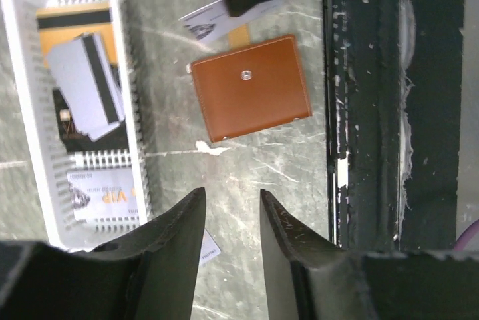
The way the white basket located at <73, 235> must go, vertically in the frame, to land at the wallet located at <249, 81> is up.
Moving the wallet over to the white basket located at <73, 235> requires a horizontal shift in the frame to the left.
